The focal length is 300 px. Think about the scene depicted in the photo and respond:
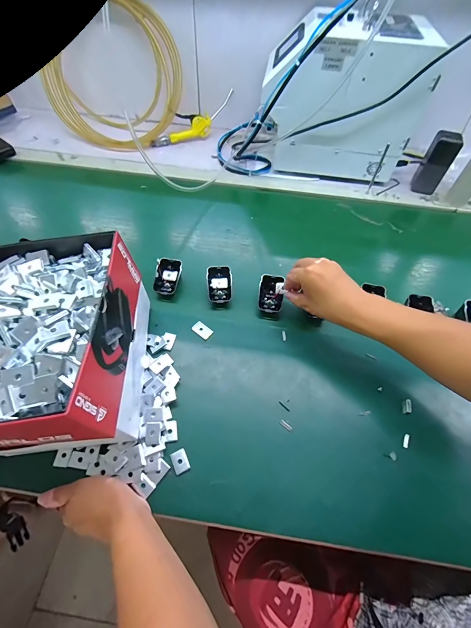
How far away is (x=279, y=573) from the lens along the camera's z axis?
0.450 m

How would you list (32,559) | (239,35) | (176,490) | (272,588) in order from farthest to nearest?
(32,559)
(239,35)
(272,588)
(176,490)

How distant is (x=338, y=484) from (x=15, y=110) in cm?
122.8

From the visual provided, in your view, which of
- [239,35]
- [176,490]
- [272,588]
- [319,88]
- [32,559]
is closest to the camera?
[176,490]

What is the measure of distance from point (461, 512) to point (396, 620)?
17.4 cm

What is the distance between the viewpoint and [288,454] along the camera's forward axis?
0.437 m

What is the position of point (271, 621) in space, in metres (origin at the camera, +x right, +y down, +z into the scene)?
(0.051, 0.432, 0.421)

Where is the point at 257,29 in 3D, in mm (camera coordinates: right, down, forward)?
(54, -702, 741)

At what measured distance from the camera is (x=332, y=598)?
1.420 feet

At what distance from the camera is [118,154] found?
80.0 cm

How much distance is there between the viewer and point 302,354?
0.511 metres

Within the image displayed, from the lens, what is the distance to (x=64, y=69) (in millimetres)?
823

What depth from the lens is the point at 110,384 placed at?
12.88 inches

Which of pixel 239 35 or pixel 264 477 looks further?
pixel 239 35

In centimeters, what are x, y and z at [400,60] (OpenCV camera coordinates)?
(31.6, -48.6, 57.4)

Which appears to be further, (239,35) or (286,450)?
(239,35)

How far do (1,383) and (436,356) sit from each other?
48.4cm

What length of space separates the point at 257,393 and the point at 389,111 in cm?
66.9

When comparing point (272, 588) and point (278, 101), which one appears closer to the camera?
point (272, 588)

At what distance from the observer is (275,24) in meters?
0.724

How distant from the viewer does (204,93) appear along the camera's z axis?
0.841 metres

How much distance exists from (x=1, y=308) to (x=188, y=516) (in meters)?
0.332

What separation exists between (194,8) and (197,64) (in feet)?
0.344
